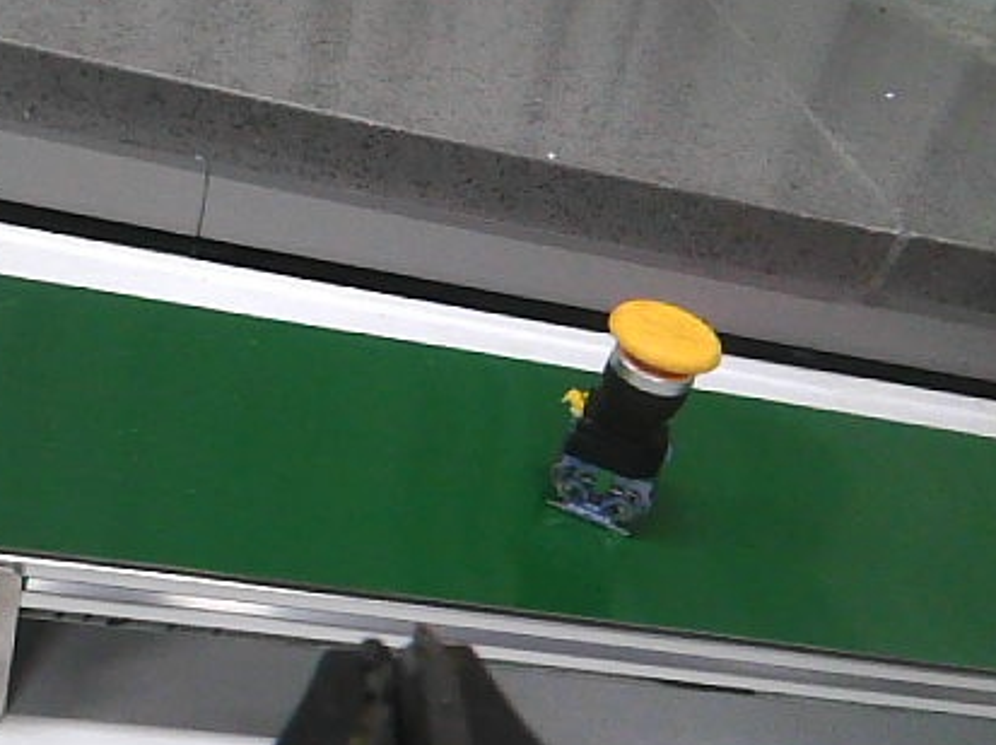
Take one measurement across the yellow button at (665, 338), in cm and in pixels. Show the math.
Physical span ≈ 3.7 cm
Edges: (611, 320), (719, 356)
Span in pixels = √((719 - 611)² + (356 - 320)²) = 114 px
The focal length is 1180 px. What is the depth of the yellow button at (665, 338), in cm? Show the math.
Distance = focal length · physical span / span in pixels = 1180 · 3.7 / 114 = 38.3 cm
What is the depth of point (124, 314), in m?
0.452
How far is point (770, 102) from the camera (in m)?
0.783
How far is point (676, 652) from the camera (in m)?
0.386
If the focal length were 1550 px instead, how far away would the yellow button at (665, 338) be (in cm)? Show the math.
Distance = focal length · physical span / span in pixels = 1550 · 3.7 / 114 = 50.3 cm
